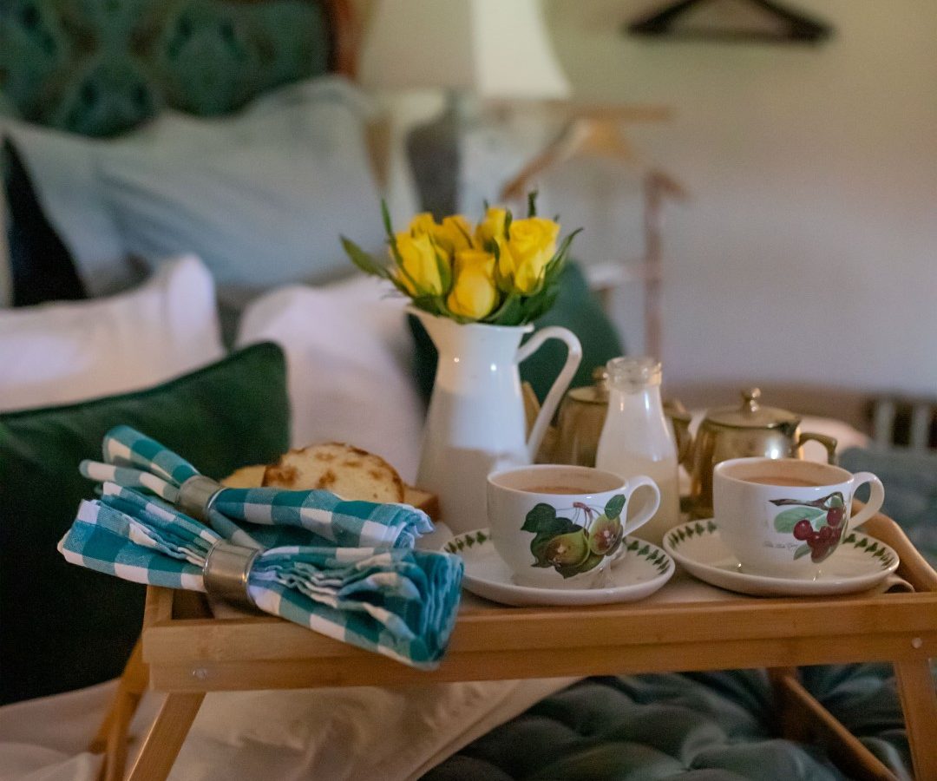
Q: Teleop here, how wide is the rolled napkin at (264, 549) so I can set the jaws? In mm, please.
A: 76
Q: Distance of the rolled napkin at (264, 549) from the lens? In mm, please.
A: 960
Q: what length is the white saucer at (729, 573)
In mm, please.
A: 154
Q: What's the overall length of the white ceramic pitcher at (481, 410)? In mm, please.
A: 156
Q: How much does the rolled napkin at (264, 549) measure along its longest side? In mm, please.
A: 252
